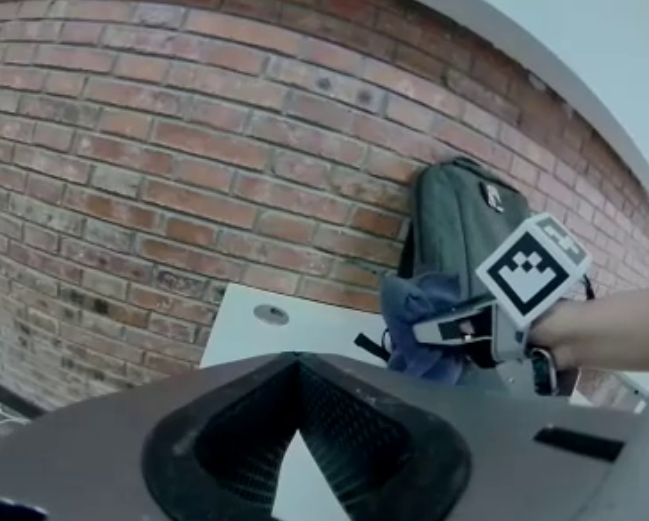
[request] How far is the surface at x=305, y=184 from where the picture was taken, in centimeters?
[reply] 50.2 centimeters.
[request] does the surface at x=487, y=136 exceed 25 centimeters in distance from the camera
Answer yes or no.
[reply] Yes.
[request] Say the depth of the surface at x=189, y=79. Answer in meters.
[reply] 0.391 meters.
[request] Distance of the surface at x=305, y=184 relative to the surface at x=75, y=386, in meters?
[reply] 0.854 meters.
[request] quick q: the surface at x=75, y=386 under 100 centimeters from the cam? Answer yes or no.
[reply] Yes.
